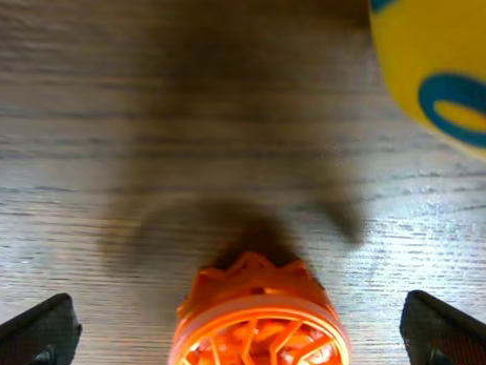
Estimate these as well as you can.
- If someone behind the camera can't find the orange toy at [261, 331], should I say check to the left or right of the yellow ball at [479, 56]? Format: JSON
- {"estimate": "left"}
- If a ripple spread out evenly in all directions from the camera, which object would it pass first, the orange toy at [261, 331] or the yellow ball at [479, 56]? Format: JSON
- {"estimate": "the yellow ball"}
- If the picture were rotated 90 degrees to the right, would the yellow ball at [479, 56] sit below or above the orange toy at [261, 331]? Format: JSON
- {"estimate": "below"}
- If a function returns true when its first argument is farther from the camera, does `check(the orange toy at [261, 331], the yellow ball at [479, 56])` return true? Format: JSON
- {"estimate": "yes"}
